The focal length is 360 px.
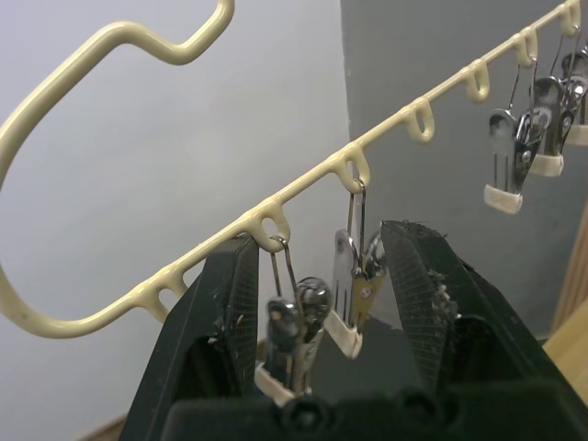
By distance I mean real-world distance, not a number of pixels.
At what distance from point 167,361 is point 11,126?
0.064m

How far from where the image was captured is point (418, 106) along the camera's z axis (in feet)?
0.493

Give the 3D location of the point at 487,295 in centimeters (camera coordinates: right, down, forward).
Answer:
(3.7, 1.5, 7.1)

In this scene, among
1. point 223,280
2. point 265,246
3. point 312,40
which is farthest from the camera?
point 312,40

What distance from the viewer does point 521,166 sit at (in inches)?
7.30

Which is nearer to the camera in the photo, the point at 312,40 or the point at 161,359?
the point at 161,359

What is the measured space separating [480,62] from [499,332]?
149mm

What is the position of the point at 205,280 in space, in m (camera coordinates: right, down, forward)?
(-0.020, 0.013, 0.078)

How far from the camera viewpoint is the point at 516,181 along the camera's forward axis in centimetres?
18.4

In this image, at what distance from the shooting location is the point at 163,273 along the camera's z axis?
10.3cm

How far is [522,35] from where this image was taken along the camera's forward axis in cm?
18.0

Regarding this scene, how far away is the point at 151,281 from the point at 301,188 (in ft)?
0.189

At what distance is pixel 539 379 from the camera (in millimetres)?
60

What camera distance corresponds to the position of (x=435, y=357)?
0.071 meters

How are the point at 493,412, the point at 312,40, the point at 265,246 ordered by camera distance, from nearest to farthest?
the point at 493,412, the point at 265,246, the point at 312,40

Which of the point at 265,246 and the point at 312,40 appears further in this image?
the point at 312,40

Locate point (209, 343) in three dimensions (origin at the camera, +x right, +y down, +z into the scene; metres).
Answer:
(-0.016, 0.023, 0.066)

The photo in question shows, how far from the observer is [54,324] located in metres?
0.100

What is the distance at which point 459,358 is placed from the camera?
68 millimetres

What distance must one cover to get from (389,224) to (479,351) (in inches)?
1.79

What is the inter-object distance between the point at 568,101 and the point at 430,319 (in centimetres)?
17.0

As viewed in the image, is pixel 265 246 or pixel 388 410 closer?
pixel 388 410
